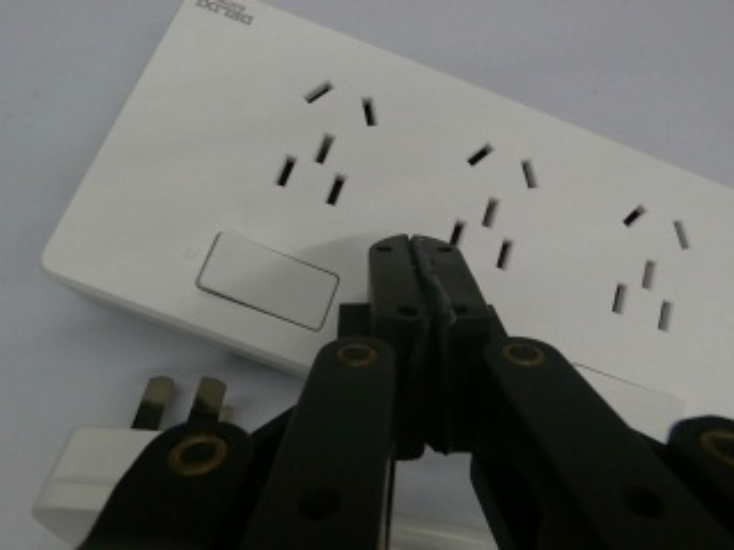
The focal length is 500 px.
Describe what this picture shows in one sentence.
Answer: A black two-fingered gripper is held over a white power strip with several outlets, with a white plug lying beside it on a pale surface.
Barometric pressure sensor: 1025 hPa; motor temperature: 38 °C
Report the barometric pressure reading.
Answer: The barometric pressure reading is 1025 hPa.
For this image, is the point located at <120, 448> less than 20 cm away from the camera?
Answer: Yes
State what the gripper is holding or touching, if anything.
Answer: The gripper's jaws are closed and don't appear to be holding anything.
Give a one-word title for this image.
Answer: Electrical
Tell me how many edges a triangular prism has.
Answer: A triangular prism has nine edges.
